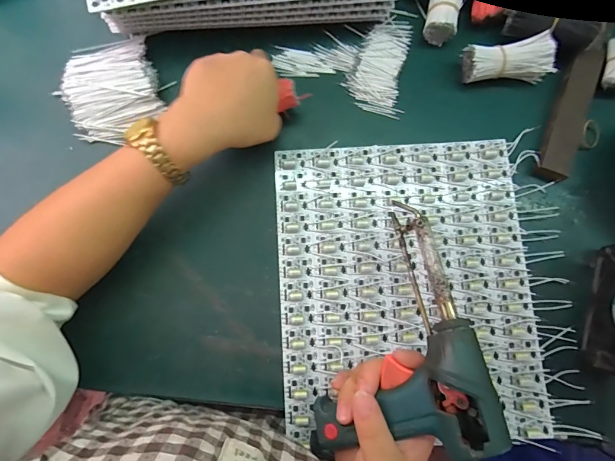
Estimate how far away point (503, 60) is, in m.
0.359
